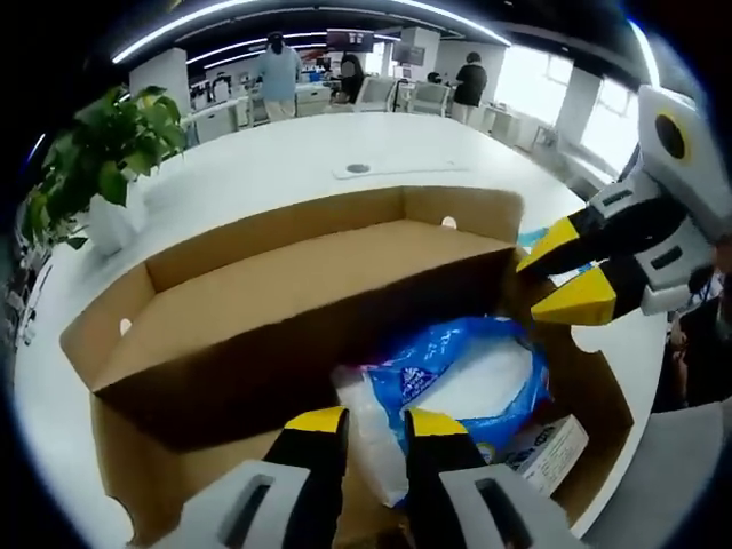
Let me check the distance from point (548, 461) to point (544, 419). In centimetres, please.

~4.5 centimetres

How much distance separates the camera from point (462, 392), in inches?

~4.8 inches

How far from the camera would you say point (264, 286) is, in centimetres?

~13.2 centimetres

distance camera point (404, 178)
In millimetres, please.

~367 millimetres

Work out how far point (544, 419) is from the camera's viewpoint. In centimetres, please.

~12.1 centimetres

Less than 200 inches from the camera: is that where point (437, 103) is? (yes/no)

Yes

